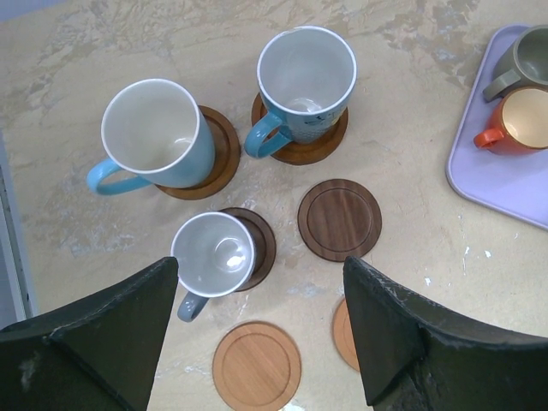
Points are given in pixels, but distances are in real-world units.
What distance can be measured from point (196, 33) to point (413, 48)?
26.5 cm

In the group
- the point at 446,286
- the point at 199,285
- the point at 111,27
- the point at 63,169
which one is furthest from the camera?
the point at 111,27

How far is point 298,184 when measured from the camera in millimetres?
372

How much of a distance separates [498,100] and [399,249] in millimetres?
208

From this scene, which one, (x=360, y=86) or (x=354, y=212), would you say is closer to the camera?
(x=354, y=212)

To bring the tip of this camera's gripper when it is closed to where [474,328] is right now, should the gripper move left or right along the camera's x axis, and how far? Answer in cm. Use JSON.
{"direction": "right", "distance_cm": 5.0}

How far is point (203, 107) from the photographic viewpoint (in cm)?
38.2

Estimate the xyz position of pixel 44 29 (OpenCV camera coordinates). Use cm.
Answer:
(-29.9, -22.8, 42.0)

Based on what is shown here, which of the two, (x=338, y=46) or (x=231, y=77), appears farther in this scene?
(x=231, y=77)

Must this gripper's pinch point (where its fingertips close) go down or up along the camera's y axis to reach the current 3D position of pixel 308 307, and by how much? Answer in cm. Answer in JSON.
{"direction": "down", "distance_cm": 7.9}

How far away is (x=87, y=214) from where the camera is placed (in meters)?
0.38

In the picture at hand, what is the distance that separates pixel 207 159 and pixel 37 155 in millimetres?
229

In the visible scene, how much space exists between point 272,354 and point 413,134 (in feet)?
0.93

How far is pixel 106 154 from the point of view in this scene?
1.272ft

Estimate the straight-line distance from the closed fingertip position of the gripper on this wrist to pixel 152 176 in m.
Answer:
0.17

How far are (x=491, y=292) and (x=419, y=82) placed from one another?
246mm

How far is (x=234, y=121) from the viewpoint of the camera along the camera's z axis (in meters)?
0.39

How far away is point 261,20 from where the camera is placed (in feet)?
1.34

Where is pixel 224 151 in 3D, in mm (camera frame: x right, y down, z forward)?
(-60, -63, 372)

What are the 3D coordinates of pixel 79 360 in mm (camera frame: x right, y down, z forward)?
(-44, 34, 73)

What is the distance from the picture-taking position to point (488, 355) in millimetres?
49

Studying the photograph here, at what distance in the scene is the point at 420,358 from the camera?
7.1 cm

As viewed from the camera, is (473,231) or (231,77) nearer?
(473,231)

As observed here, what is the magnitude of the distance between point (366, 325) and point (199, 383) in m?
0.29

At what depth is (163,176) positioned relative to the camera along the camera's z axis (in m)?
0.28

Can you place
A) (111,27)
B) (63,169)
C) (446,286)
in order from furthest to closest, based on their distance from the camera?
(111,27) → (63,169) → (446,286)

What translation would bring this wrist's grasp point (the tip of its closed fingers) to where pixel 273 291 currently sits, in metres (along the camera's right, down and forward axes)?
(0.003, 0.063, 0.205)
